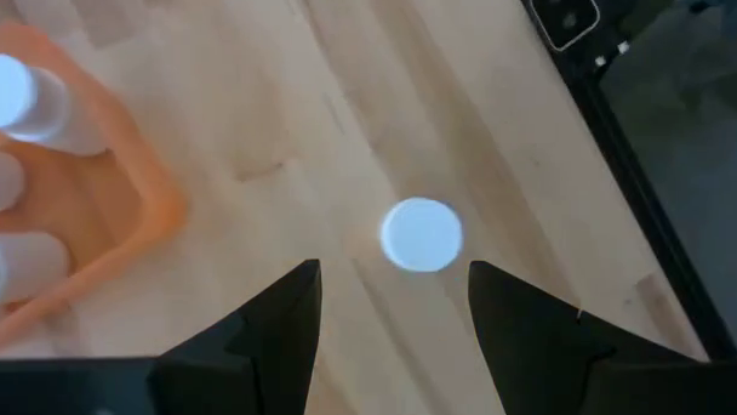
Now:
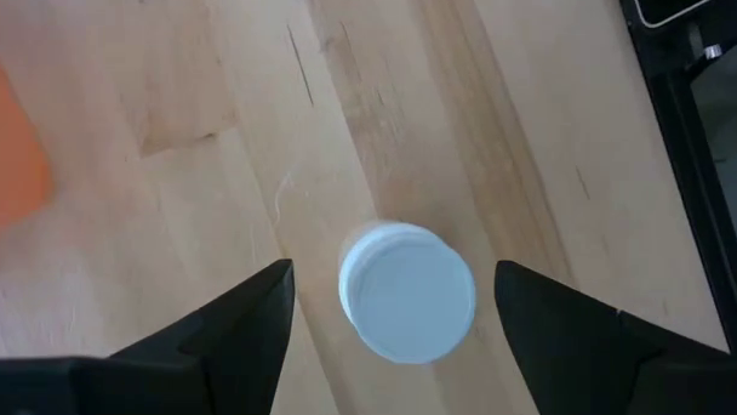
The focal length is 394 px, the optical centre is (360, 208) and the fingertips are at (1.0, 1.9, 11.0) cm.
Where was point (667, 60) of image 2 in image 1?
[578, 70]
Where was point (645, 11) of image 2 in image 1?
[552, 39]
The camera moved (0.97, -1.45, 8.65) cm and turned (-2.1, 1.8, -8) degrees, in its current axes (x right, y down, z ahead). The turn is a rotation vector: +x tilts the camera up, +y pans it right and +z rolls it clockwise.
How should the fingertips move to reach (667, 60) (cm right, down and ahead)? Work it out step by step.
In image 1: (578, 70)
Lens distortion: small
Without the rotation = (578, 70) rotated by (2.1, -1.8, 8) degrees = (582, 87)
Shift in x = 582 - 667 = -85 px
Pixels from centre = 582 - 360 = 222 px
Depth = (focal length * move right - pixels from centre * move ahead) / shift = (394 * 0.97 - 222 * 8.65) / (-85) = (382.18 - 1920.3) / (-85) = -1538.12 / (-85) = 18.1 cm
Right of the camera: about 14.3 cm
Down from the camera: about -6.9 cm
From the fingertips = (right, down, depth) - fingertips = (14.3, -6.9, 18.1) - (1.0, 1.9, 11.0) = (13.3, -8.8, 7.1) cm
Between the fingers? no
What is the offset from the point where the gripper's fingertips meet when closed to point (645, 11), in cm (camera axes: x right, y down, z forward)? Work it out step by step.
In image 1: (552, 39)
Lens distortion: small
Without the rotation = (552, 39) rotated by (2.1, -1.8, 8) degrees = (562, 52)
Shift in x = 562 - 645 = -83 px
Pixels from centre = 562 - 360 = 202 px
Depth = (focal length * move right - pixels from centre * move ahead) / shift = (394 * 0.97 - 202 * 8.65) / (-83) = (382.18 - 1747.3) / (-83) = -1365.12 / (-83) = 16.4 cm
Right of the camera: about 12.0 cm
Down from the camera: about -8.3 cm
From the fingertips = (right, down, depth) - fingertips = (12.0, -8.3, 16.4) - (1.0, 1.9, 11.0) = (11.0, -10.2, 5.4) cm
Between the fingers? no
